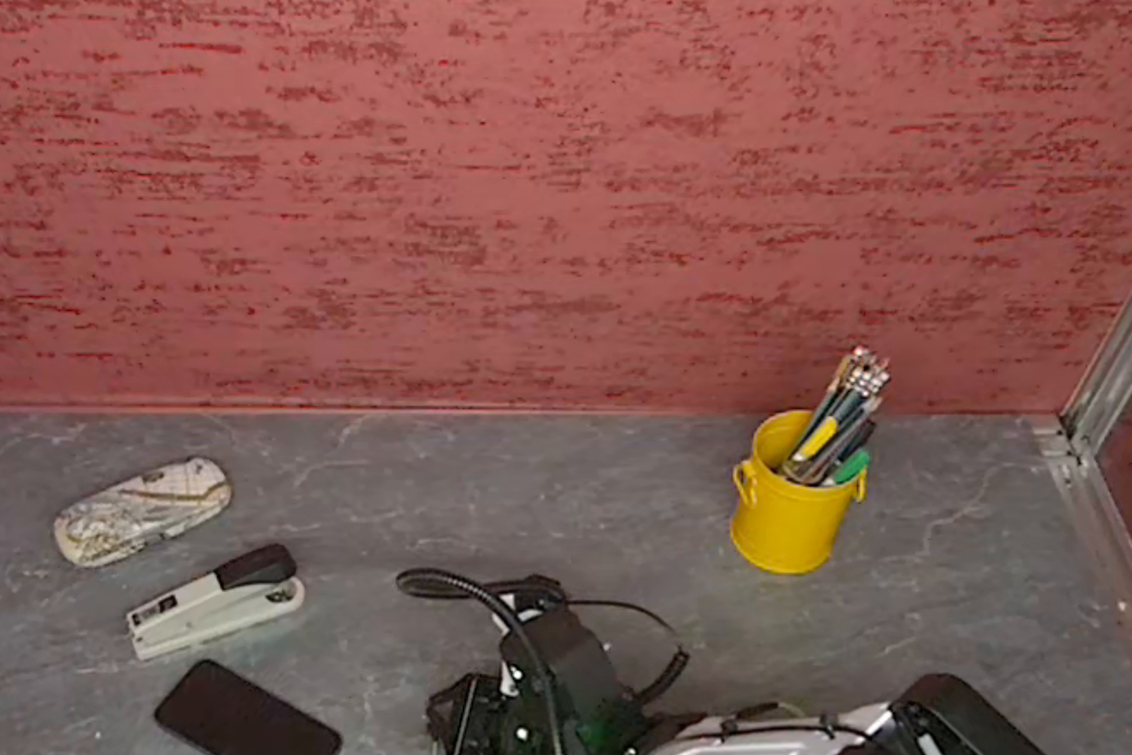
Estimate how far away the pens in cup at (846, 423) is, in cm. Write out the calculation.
Physical size ≈ 12.5 cm
Opposite edges: (809, 487), (883, 359)
Size in pixels = sqrt((883 - 809)^2 + (487 - 359)^2) = 148 px
Focal length ≈ 1250 px
Distance from the camera = focal length * physical size / size in pixels = 1250 * 12.5 / 148 = 105.6 cm
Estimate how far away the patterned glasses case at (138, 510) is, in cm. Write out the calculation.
Physical size ≈ 16.9 cm
Opposite edges: (54, 553), (223, 468)
Size in pixels = sqrt((223 - 54)^2 + (553 - 468)^2) = 189 px
Distance from the camera = focal length * physical size / size in pixels = 1250 * 16.9 / 189 = 111.8 cm
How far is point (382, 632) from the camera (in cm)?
108.2
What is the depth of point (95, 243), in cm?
111.1
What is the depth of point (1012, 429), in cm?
124.0
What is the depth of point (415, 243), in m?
1.109
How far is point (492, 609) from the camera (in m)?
0.762
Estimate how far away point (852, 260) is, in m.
1.119
